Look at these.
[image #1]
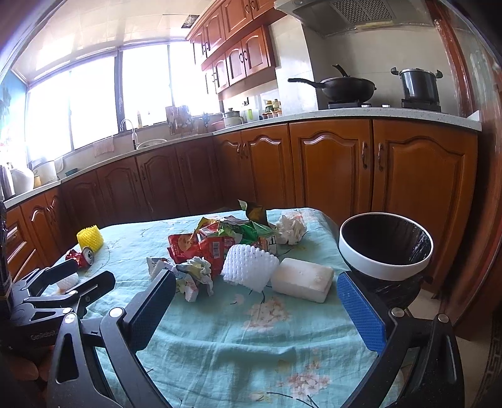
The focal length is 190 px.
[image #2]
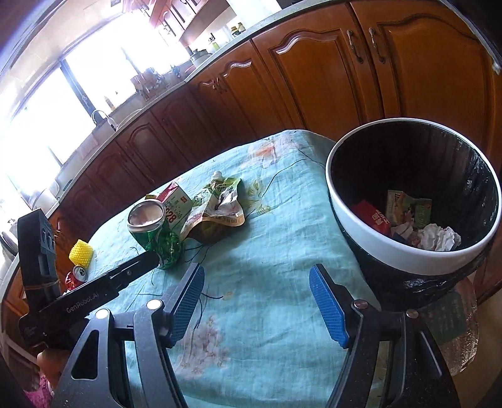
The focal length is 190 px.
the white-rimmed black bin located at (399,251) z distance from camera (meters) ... 0.101
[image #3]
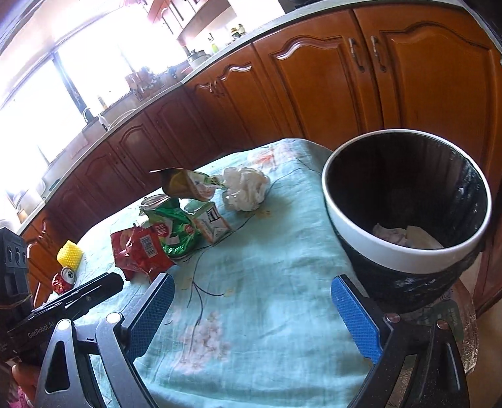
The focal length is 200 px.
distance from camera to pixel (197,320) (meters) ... 0.172
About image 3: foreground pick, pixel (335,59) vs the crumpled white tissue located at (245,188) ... crumpled white tissue located at (245,188)
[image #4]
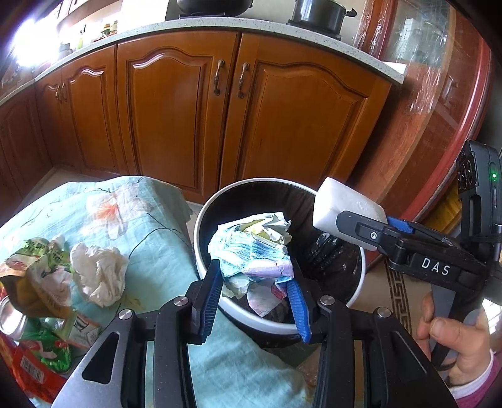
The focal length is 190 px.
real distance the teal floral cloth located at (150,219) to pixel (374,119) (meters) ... 0.600
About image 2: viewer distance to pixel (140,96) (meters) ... 1.380
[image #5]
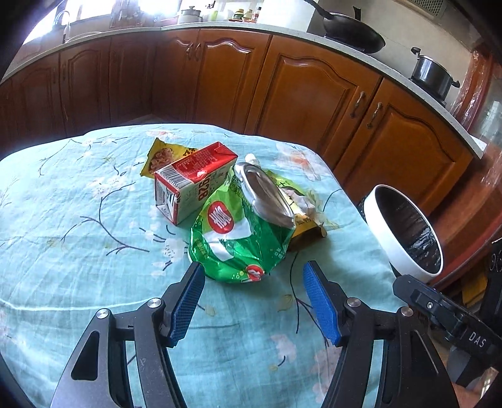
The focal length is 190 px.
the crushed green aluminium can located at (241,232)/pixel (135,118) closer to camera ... crushed green aluminium can located at (241,232)
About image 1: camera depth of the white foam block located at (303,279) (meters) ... 0.242
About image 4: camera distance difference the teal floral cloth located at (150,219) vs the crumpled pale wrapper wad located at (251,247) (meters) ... 0.106
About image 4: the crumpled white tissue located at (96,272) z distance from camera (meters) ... 0.117
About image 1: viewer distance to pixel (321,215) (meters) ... 0.498
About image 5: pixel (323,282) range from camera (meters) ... 0.091
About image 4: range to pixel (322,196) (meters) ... 0.142
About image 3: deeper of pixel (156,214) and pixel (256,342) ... pixel (156,214)
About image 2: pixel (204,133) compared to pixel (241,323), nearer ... pixel (241,323)
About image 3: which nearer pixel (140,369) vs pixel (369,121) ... pixel (140,369)
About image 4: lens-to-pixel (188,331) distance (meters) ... 0.062
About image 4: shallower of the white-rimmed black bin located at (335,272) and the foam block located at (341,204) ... foam block
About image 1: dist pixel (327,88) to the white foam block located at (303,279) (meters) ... 1.028
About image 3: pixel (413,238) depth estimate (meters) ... 0.219
